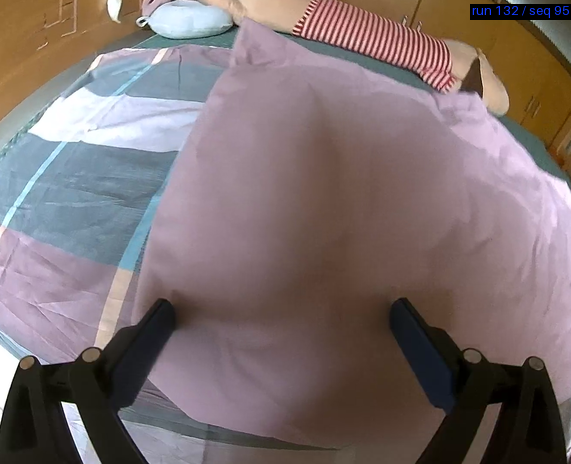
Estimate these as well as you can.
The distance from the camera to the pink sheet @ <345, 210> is 125 mm.
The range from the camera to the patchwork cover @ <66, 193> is 223 mm.
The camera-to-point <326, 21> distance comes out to 615 mm.
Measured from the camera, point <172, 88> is 372 mm away.
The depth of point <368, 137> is 146 mm.
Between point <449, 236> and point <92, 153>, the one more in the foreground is point <449, 236>.
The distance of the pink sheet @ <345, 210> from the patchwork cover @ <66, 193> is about 298 mm.
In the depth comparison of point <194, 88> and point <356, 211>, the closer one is point <356, 211>.
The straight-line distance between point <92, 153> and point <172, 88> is 189 mm.
